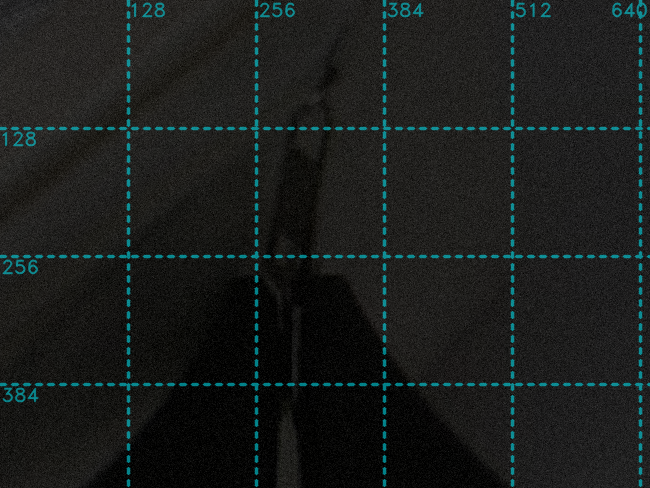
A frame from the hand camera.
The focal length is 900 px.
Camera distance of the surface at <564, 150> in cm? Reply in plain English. Close to 23.4 cm.
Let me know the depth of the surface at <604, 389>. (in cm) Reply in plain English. That's 20.8 cm.
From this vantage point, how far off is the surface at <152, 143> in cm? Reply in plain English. It's roughly 8.5 cm from the lens.
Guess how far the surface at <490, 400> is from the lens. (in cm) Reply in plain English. 21.3 cm or so.
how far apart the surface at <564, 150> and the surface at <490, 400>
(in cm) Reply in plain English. Roughly 6.8 cm.
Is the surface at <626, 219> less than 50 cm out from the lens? Yep.
